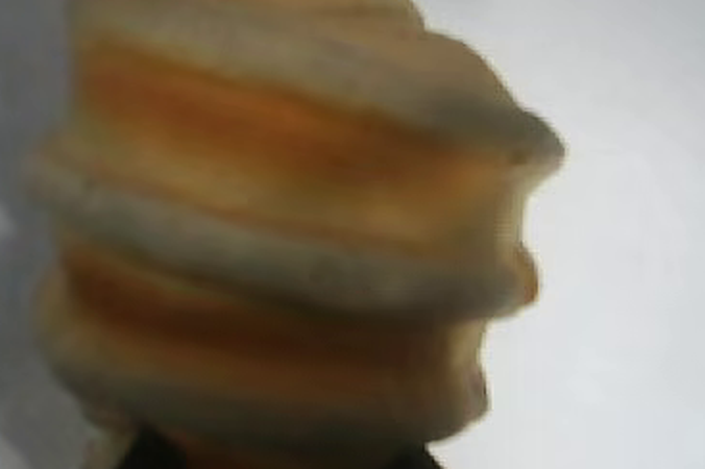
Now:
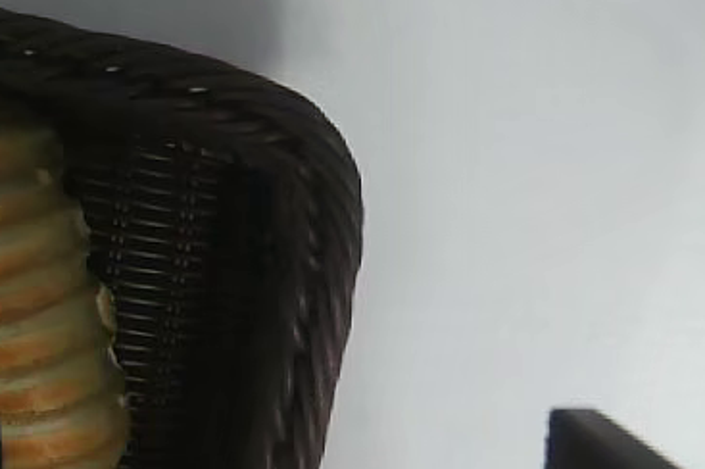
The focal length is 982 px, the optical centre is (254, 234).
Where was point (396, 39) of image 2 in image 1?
out of view
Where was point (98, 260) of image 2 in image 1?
out of view
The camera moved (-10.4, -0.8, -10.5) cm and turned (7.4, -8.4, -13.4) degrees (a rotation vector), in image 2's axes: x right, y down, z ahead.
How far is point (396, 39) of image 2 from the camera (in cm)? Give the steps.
In image 1: out of view, so can't triangulate
Depth ≈ 32.2 cm
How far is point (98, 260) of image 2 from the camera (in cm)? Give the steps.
In image 1: out of view, so can't triangulate
Depth ≈ 34.8 cm
